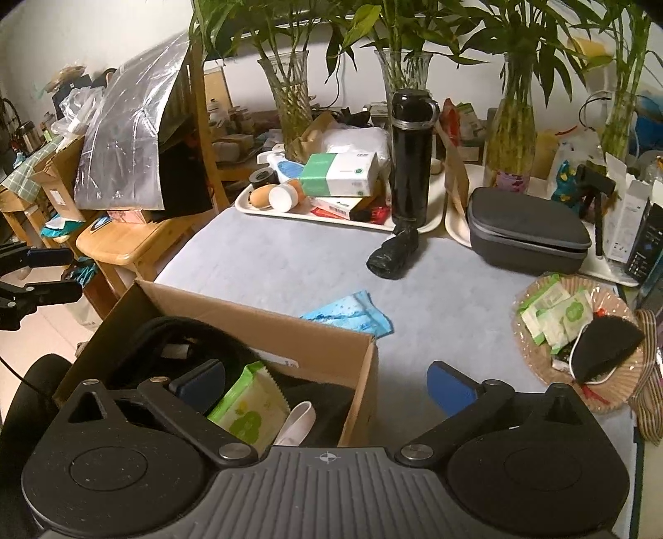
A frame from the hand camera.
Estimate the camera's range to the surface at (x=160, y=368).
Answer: Roughly 12.3 inches
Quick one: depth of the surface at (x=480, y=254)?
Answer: Roughly 17.2 inches
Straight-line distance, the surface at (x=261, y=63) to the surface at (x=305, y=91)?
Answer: Roughly 4.8 inches
